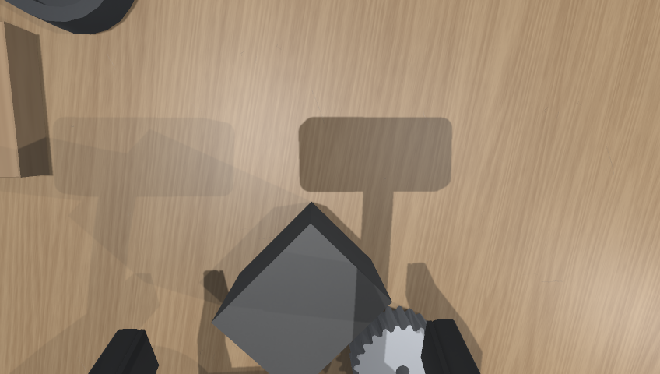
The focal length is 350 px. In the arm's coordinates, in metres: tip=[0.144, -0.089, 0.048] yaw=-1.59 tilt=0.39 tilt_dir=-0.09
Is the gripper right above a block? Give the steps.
Block: at (303, 298)
Going straight down, the gripper lands at: (291, 323)
Offset right in the picture ≈ 0.005 m
Offset up in the picture ≈ 0.010 m
Picture right, in the arm's axes = (cos(yaw), sin(yaw)) = (cos(-1.59), sin(-1.59)) = (-0.019, -1.000)
Picture up, in the arm's axes = (-sin(yaw), cos(yaw)) = (1.000, -0.019)
Move = offset right × picture right + offset up × picture up = 0.005 × (-0.019, -1.000) + 0.010 × (1.000, -0.019) = (0.010, -0.005) m
New position = tip + move = (0.144, -0.089) + (0.010, -0.005) = (0.154, -0.094) m
Distance to move = √(0.010² + (-0.005)²) = 0.011 m
Lined up (within 0.02 m)? 0.011 < 0.02, so yes
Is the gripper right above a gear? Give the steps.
Gear: at (390, 344)
Going straight down, the gripper lands at: (291, 323)
Offset right in the picture ≈ 0.044 m
Offset up in the picture ≈ -0.028 m
Picture right, in the arm's axes = (cos(yaw), sin(yaw)) = (cos(-1.59), sin(-1.59)) = (-0.019, -1.000)
Picture up, in the arm's axes = (-sin(yaw), cos(yaw)) = (1.000, -0.019)
Move = offset right × picture right + offset up × picture up = 0.044 × (-0.019, -1.000) + (-0.028) × (1.000, -0.019) = (-0.029, -0.043) m
New position = tip + move = (0.144, -0.089) + (-0.029, -0.043) = (0.115, -0.132) m
Distance to move = √((-0.029)² + (-0.043)²) = 0.052 m
Lined up (within 0.02 m)? 0.052 ≥ 0.02, so no
